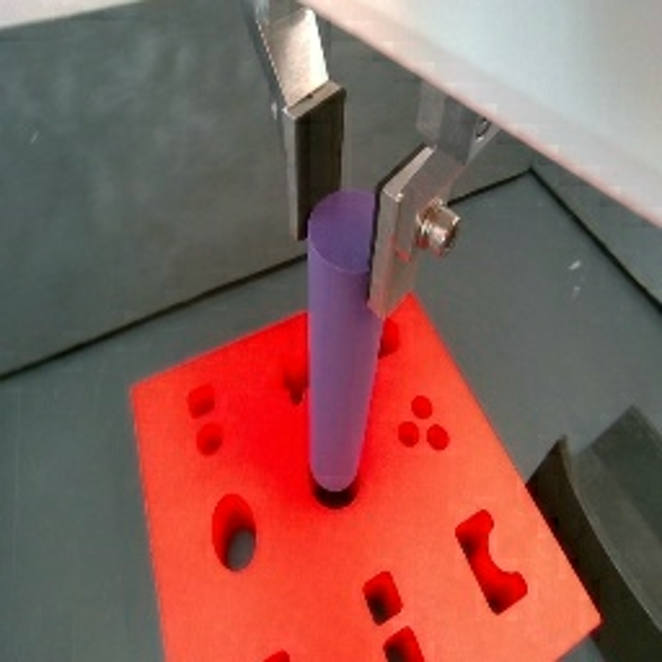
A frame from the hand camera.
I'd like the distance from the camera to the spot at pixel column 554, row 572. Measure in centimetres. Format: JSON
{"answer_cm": 24.0}
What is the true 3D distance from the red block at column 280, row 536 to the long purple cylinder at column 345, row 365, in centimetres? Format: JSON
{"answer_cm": 12.1}
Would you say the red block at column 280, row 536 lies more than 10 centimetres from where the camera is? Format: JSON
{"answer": true}
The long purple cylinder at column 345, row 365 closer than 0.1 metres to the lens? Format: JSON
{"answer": false}
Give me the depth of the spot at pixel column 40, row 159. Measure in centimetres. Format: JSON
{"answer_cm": 34.7}
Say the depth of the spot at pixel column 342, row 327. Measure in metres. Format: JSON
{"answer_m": 0.154}
